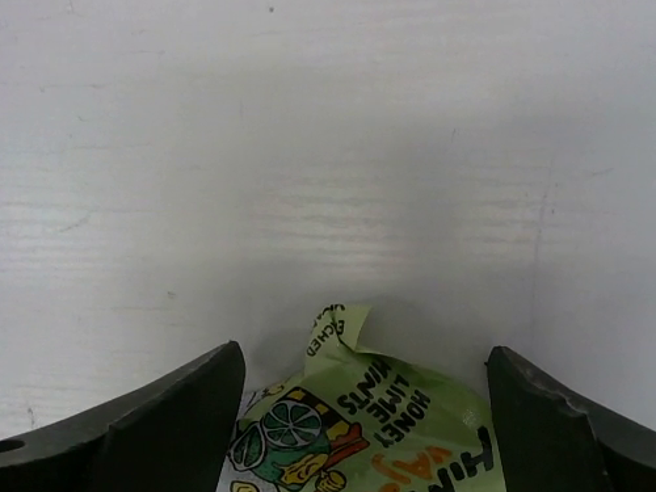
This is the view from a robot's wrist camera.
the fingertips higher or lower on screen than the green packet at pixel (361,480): higher
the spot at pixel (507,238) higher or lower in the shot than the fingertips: higher
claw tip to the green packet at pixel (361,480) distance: 3 cm
